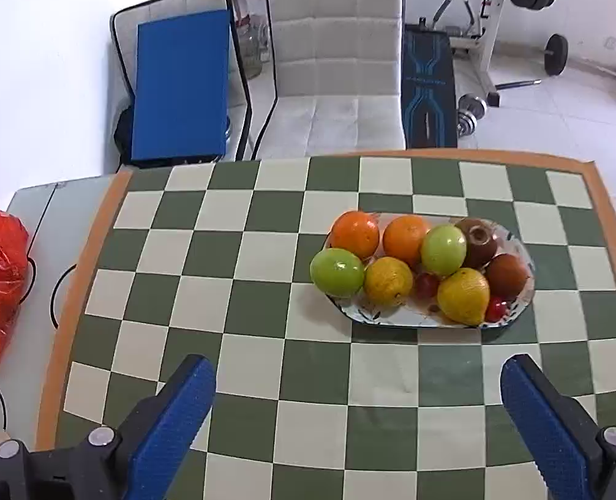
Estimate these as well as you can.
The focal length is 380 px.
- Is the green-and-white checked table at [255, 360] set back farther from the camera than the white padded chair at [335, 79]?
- No.
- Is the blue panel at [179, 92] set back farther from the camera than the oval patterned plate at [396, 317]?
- Yes.
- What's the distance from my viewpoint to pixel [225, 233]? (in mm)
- Around 548 millimetres.
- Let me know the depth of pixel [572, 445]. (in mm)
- 61 millimetres.
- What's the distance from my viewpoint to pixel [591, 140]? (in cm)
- 156.4 centimetres.
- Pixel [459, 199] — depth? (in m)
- The camera is 0.535 metres from pixel [459, 199].
